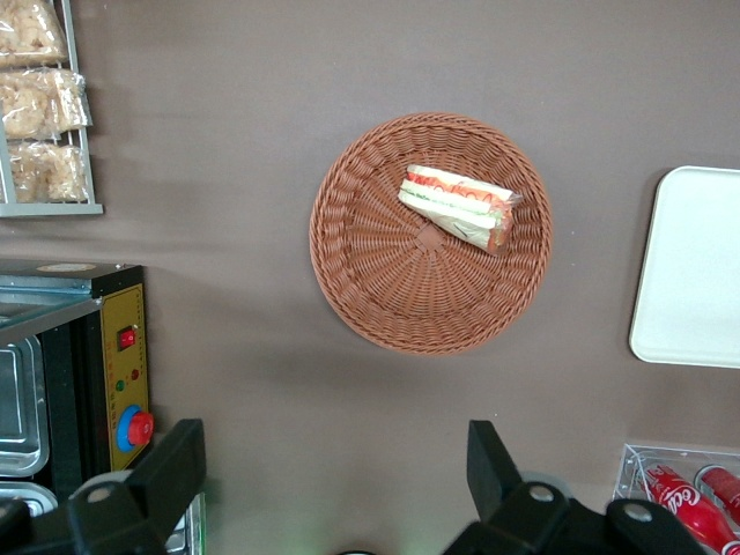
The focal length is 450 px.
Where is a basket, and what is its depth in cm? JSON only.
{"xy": [412, 288], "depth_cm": 59.2}
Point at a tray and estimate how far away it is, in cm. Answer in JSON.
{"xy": [687, 309], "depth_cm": 60.9}
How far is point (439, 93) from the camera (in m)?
0.562
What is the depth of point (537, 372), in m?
0.628
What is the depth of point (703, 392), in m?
0.632
